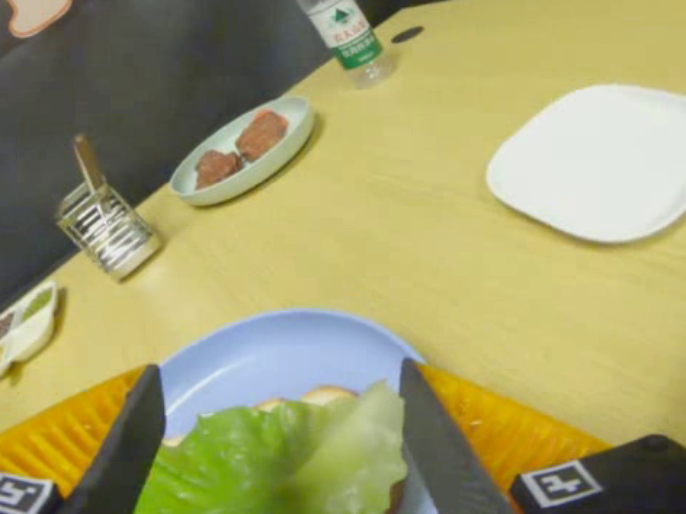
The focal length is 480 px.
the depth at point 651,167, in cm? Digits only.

21.9

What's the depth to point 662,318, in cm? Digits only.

16.9

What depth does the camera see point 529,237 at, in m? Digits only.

0.246

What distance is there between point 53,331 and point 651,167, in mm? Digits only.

568

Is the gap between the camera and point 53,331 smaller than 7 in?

no

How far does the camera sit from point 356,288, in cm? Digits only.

29.3

